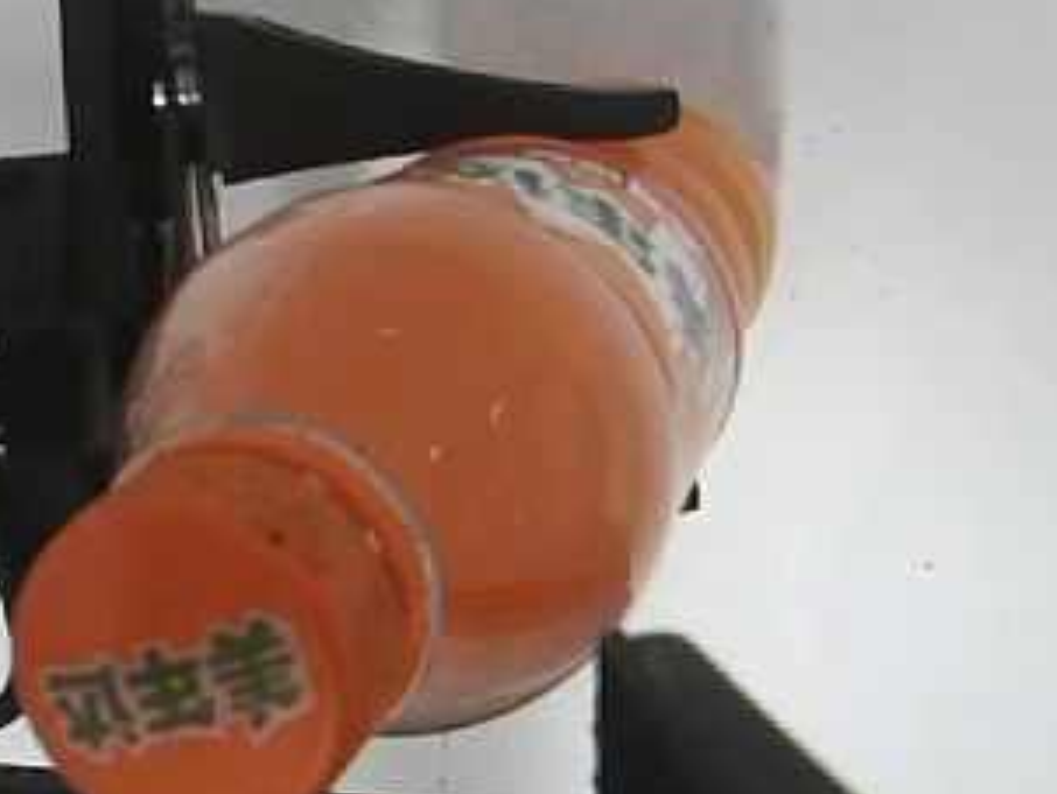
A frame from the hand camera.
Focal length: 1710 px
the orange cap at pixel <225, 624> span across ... 0.035 metres.
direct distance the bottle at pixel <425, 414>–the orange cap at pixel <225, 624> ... 0.034 metres.
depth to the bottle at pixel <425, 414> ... 0.159 metres.
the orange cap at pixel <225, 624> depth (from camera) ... 0.136 metres.
